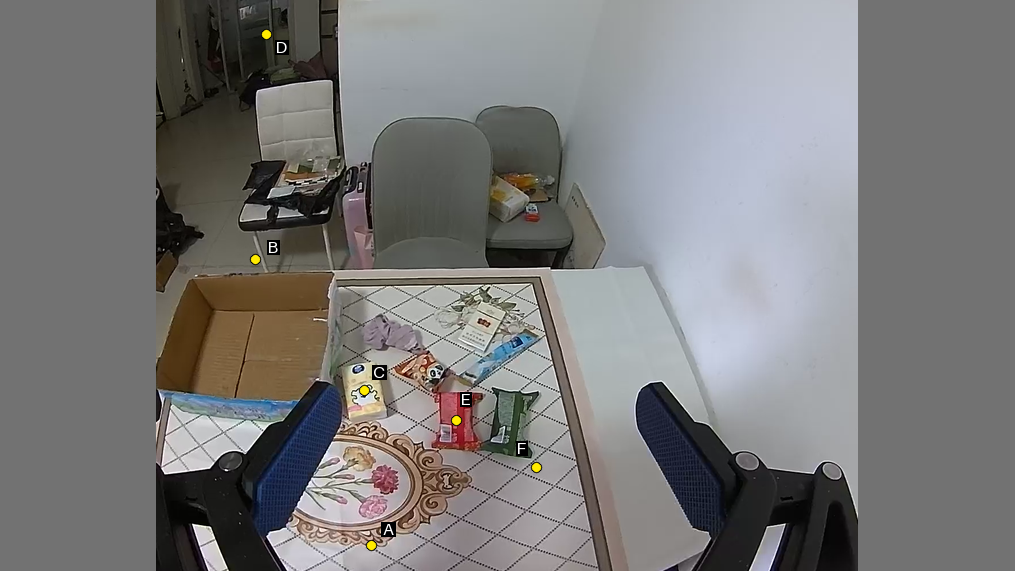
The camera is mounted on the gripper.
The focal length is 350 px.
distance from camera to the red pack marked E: 53 centimetres
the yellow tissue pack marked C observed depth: 51 centimetres
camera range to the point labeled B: 152 centimetres
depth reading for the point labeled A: 39 centimetres
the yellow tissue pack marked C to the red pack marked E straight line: 15 centimetres
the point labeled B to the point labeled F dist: 174 centimetres
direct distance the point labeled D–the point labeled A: 473 centimetres
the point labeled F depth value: 53 centimetres
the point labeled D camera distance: 259 centimetres
